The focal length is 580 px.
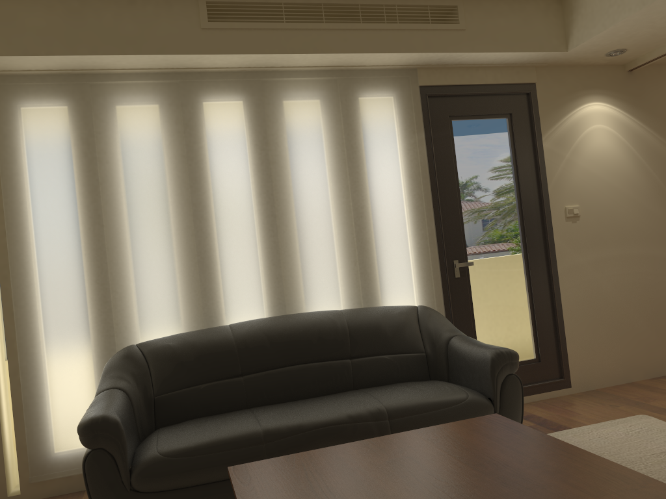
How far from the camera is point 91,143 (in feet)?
12.0

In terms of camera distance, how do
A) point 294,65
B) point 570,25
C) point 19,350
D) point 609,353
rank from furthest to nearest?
point 609,353
point 570,25
point 294,65
point 19,350

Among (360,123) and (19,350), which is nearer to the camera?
(19,350)

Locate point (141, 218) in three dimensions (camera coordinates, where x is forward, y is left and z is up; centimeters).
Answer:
(370, 123, 20)

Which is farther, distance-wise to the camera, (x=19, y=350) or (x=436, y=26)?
(x=436, y=26)

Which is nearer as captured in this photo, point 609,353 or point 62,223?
point 62,223

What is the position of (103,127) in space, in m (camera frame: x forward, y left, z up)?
(3.67, 1.46, 0.78)

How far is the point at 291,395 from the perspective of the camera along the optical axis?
345 centimetres

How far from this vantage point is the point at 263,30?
369cm

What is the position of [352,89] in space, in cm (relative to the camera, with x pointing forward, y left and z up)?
(413, -14, 114)

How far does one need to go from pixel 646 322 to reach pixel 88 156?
4.42 m

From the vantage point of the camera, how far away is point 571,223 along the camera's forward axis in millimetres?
4588

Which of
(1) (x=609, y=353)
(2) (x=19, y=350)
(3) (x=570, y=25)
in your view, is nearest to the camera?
(2) (x=19, y=350)

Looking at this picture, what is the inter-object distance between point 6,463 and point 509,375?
3.02 meters

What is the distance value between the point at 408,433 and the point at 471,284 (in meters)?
2.16

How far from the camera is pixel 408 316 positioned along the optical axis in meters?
3.82

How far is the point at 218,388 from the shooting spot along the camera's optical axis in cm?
334

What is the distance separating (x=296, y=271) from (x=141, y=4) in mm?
1932

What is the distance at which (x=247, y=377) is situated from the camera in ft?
11.2

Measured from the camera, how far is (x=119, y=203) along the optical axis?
3673 millimetres

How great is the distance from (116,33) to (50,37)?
367 millimetres

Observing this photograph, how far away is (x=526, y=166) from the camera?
14.9ft

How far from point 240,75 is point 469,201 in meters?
1.93
